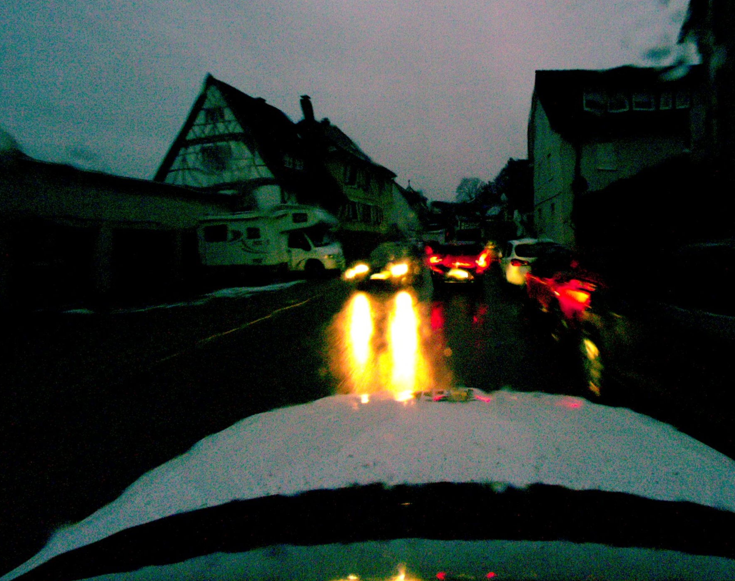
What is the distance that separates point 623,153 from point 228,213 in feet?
59.5

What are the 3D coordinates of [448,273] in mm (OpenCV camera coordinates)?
(2324, -459, 11466)

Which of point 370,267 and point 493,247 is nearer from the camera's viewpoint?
point 370,267

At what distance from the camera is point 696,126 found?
28.2 ft

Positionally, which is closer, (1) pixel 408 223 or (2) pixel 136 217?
(2) pixel 136 217

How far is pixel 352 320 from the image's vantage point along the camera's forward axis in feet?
25.5

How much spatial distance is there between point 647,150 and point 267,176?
65.0 feet

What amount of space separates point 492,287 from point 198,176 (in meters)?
19.6

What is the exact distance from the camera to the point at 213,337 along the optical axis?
7.24 m

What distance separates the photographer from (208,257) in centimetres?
1799

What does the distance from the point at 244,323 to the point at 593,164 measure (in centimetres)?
1735

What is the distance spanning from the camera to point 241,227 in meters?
17.4

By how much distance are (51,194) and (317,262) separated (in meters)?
8.09

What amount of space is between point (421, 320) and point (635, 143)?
1670 cm

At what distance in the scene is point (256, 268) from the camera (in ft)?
57.2

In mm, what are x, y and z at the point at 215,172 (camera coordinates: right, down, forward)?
(-8552, -6688, 24236)

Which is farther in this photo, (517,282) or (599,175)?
(599,175)

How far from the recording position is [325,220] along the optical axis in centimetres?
1709

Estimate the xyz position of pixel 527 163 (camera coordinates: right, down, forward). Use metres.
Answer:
(10.89, -8.46, 25.66)

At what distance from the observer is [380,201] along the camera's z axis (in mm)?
36526

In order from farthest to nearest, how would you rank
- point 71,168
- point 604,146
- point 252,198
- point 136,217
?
point 252,198 > point 604,146 > point 136,217 > point 71,168

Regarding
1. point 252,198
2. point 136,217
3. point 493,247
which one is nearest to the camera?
point 136,217

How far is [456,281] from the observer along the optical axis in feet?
37.6
